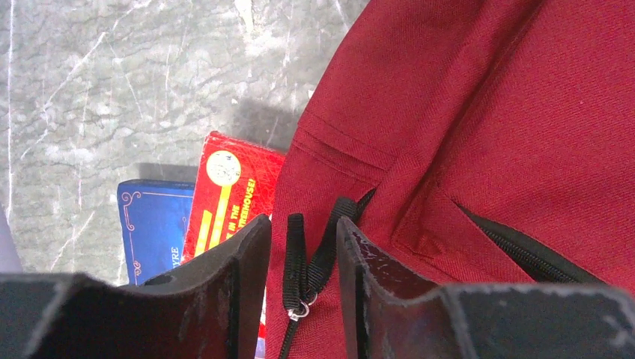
Query: If the camera faces along -z, as in OpenGL, which would have the larger z coordinate, the zipper near 547,267 or the blue book near 155,201?
Result: the zipper
Query: Because of the zipper near 547,267, which side of the frame is the risky lane, right or left?
Result: right
Query: In 'from the camera, the zipper near 547,267 is on the ___ of the blue book near 155,201', which option is incorrect, left or right?
Result: left
Query: Quick one, camera's view: which side of the blue book near 155,201 is farther from the gripper, right or left?
Result: left
